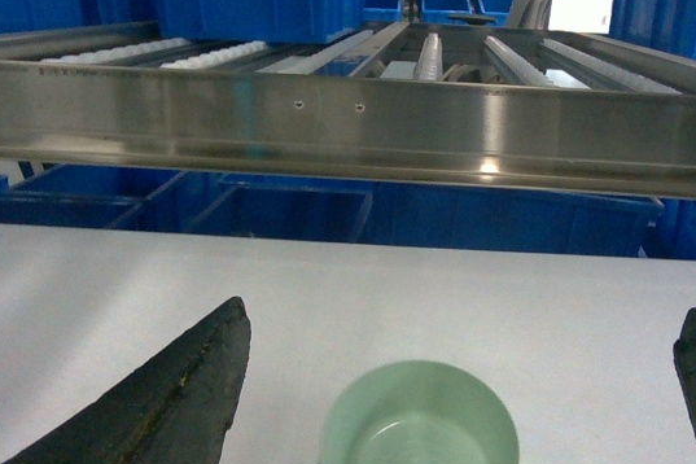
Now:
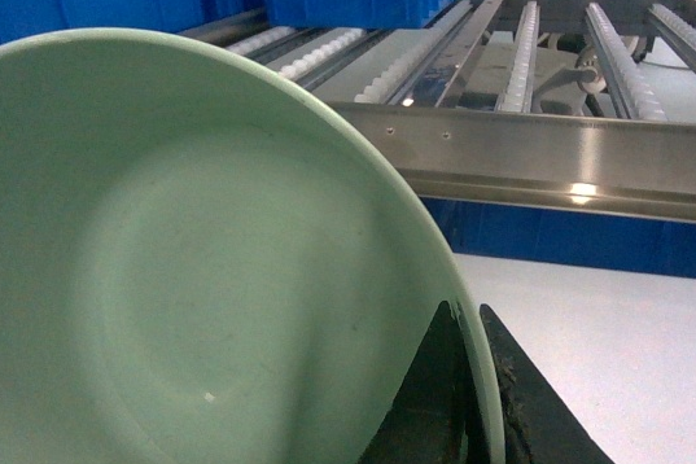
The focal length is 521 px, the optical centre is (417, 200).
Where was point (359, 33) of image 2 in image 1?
[261, 45]
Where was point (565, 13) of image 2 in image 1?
[465, 45]
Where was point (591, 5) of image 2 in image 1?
[488, 38]
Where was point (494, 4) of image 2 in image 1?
[397, 28]
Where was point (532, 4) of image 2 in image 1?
[433, 35]
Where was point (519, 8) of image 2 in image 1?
[420, 39]
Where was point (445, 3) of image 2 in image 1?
[348, 29]
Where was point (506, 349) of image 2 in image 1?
on the gripper
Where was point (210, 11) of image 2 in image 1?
[92, 16]
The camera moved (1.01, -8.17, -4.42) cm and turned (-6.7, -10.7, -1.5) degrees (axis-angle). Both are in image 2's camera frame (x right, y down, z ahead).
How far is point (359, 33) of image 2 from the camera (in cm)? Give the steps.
Same point in image 1: (261, 45)
Lens distortion: small
Without the rotation = (261, 45) rotated by (6.7, 10.7, 1.5) degrees = (363, -20)
Disparity in y = -20 - 33 = -53 px
Pixels from centre = -20 - 200 = -220 px
Depth = (focal length * move down - pixels from centre * move ahead) / disparity = (521 * (-8.17) - (-220) * (-4.42)) / (-53) = (-4256.57 - 972.4) / (-53) = -5228.97 / (-53) = 98.7 cm
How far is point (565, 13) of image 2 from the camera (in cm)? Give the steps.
Same point in image 1: (465, 45)
Lens distortion: small
Without the rotation = (465, 45) rotated by (6.7, 10.7, 1.5) degrees = (576, -29)
Disparity in y = -29 - 13 = -42 px
Pixels from centre = -29 - 200 = -229 px
Depth = (focal length * move down - pixels from centre * move ahead) / disparity = (521 * (-8.17) - (-229) * (-4.42)) / (-42) = (-4256.57 - 1012.18) / (-42) = -5268.75 / (-42) = 125.4 cm
